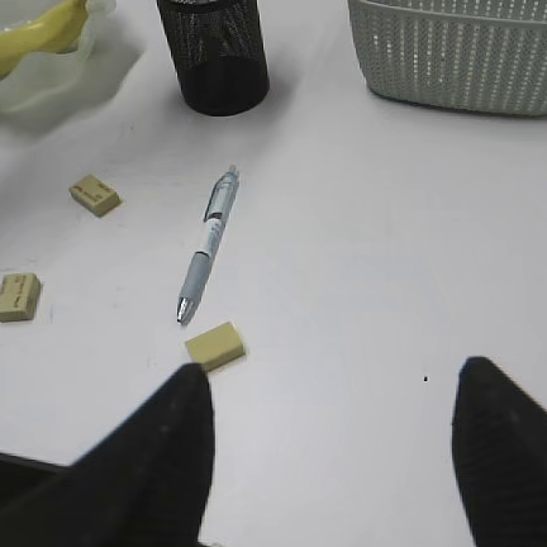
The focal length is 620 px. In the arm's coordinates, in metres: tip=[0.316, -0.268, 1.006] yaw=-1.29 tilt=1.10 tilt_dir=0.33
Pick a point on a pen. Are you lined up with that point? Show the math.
Pen: pixel (210, 241)
Going straight down, the gripper lands: below the picture
Offset right in the picture ≈ -0.097 m
Offset up in the picture ≈ 0.231 m
Picture right, in the arm's axes = (cos(yaw), sin(yaw)) = (cos(-1.29), sin(-1.29)) = (0.277, -0.961)
Picture up, in the arm's axes = (-sin(yaw), cos(yaw)) = (0.961, 0.277)
Move = offset right * picture right + offset up * picture up = -0.097 * (0.277, -0.961) + 0.231 * (0.961, 0.277) = (0.195, 0.157) m
Target = tip + move = (0.316, -0.268) + (0.195, 0.157) = (0.511, -0.111) m
Distance to move = sqrt(0.195^2 + 0.157^2) = 0.250 m
Lined up (within 0.02 m)? 0.250 >= 0.02, so no
